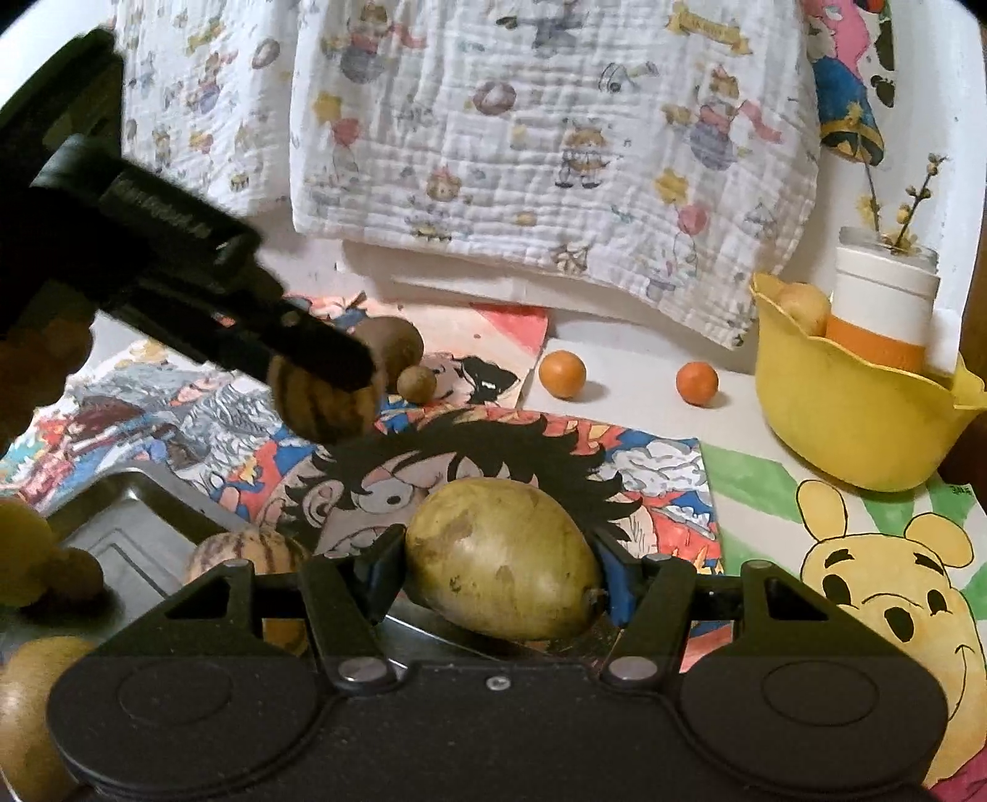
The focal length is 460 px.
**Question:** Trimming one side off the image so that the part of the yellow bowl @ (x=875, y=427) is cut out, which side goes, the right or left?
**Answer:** right

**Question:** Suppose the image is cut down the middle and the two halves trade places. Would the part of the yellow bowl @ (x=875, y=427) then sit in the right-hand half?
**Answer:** no

